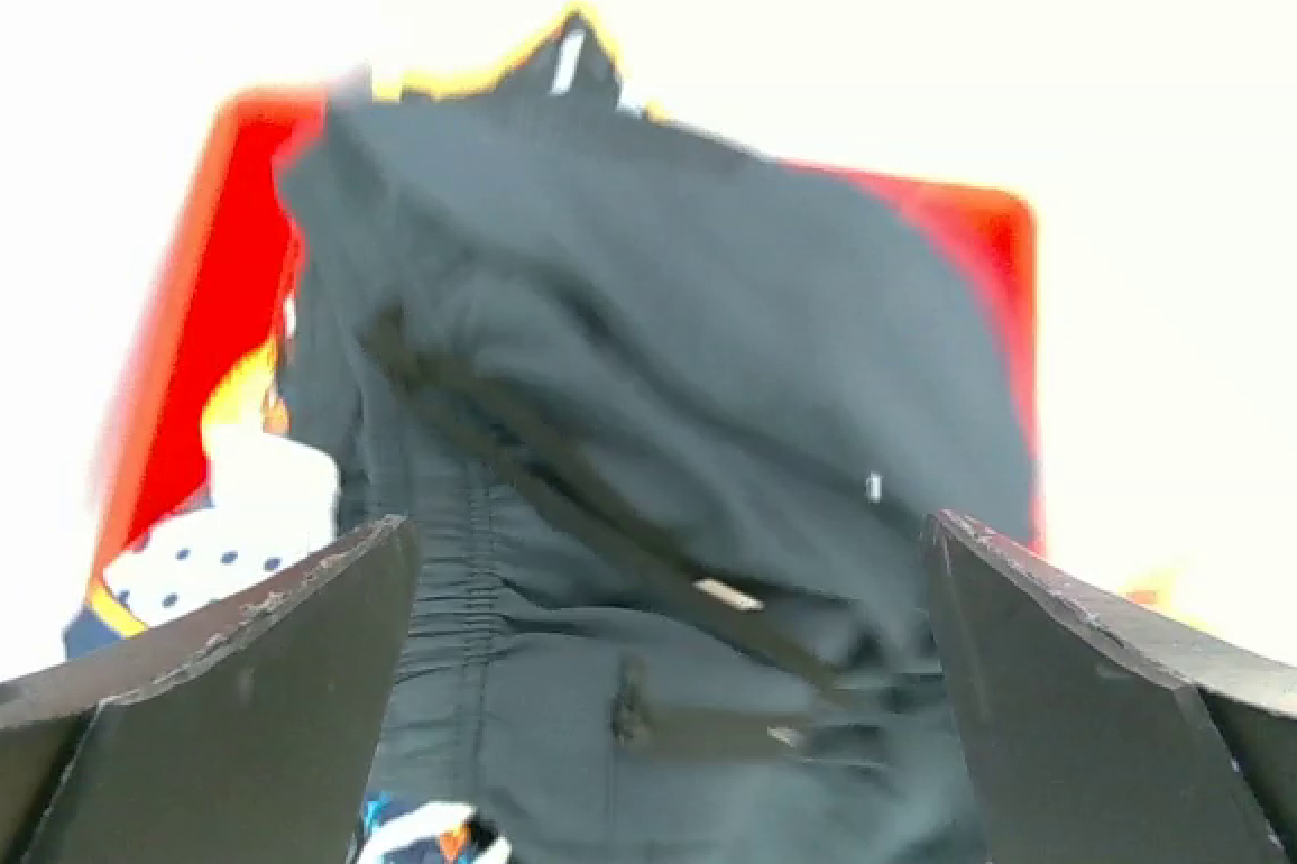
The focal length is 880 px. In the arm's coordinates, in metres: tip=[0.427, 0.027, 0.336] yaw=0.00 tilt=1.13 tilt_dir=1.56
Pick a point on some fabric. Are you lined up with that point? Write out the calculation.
Fabric: pixel (737, 344)
Going straight down, the gripper lands at: (655, 581)
Gap right in the image: about 0.028 m
Gap up in the image: about 0.080 m
Image right, in the arm's axes = (cos(yaw), sin(yaw)) = (cos(0.00), sin(0.00)) = (1.000, 0.000)
Image up, in the arm's axes = (-sin(yaw), cos(yaw)) = (0.000, 1.000)
Move = gap right * image right + gap up * image up = 0.028 * (1.000, 0.000) + 0.080 * (0.000, 1.000) = (0.028, 0.080) m
Goal = tip + move = (0.427, 0.027) + (0.028, 0.080) = (0.455, 0.107) m
Distance to move = sqrt(0.028^2 + 0.080^2) = 0.085 m
Lined up (within 0.02 m)? 0.085 >= 0.02, so no
